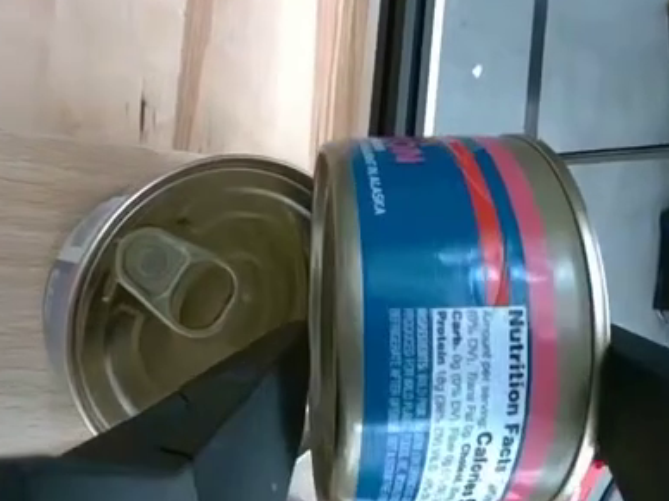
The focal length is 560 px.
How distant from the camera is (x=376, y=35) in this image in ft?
0.916

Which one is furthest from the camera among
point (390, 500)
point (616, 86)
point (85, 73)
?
point (616, 86)

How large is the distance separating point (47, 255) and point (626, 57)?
7.726ft

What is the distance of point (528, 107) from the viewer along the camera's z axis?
1706 millimetres

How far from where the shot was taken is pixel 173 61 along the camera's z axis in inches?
8.80

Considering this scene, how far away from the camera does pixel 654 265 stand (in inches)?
88.04

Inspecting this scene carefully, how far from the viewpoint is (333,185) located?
95 mm

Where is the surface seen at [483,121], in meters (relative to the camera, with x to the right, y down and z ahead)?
(0.432, -0.372, 1.581)

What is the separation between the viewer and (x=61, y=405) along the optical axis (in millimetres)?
164

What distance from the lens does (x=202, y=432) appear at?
2.59 inches

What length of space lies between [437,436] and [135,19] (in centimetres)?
19.2

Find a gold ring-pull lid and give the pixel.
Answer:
[173,324]

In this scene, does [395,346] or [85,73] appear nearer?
[395,346]

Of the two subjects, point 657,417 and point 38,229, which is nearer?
point 657,417

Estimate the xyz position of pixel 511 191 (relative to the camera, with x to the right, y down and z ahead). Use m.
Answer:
(0.030, -0.010, 0.092)

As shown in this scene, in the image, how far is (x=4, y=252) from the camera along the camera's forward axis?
15.5 cm

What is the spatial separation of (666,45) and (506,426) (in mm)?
2712

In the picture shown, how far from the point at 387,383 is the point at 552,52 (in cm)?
194.4
